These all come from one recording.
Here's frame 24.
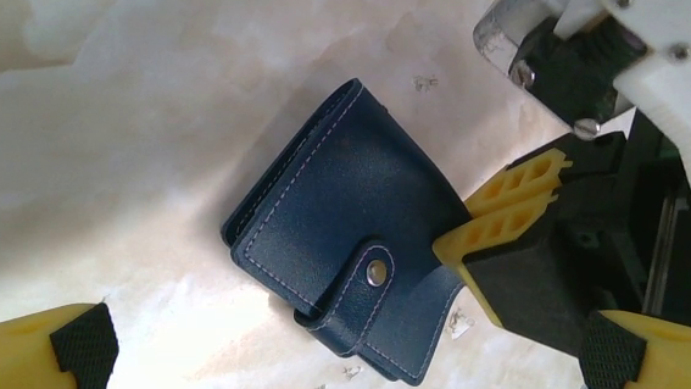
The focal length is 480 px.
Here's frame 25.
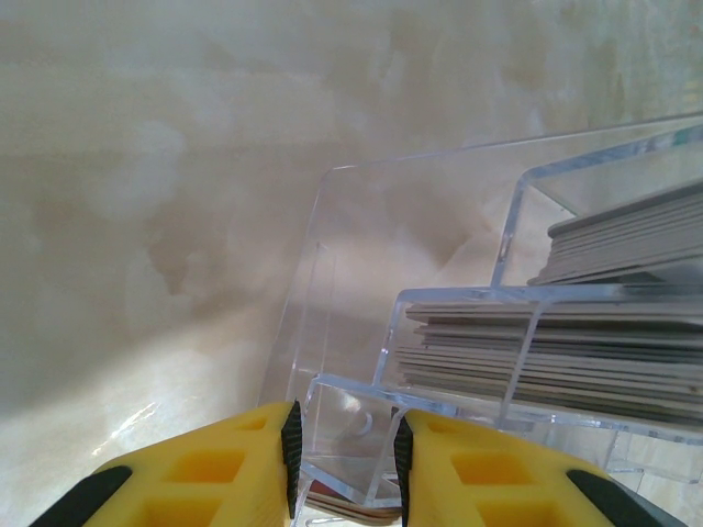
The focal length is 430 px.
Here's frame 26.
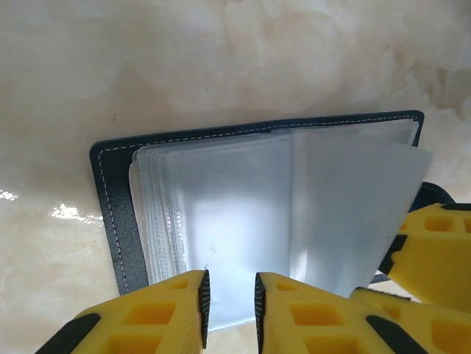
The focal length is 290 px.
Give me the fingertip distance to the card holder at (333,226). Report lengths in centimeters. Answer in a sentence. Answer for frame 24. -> Measured from the fingertips, the card holder at (333,226) is 7.3cm away.
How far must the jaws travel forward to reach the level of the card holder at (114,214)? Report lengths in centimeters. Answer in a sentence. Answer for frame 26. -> Ignoring sideways offset, the card holder at (114,214) is ahead of the fingertips along the gripper's pointing direction by 3.0cm.
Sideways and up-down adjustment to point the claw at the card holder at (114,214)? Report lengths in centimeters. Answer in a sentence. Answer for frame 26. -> Lining the jaws up with the card holder at (114,214) requires a translation of 4.8cm left and 0.8cm up.
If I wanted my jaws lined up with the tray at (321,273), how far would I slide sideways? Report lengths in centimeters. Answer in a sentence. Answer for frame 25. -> Taken left-right from the claw, the tray at (321,273) is located 0.8cm left.
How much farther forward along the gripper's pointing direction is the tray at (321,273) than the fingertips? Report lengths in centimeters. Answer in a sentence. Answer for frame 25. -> Along the tool axis, the tray at (321,273) sits beyond the tool tip by 4.9cm.
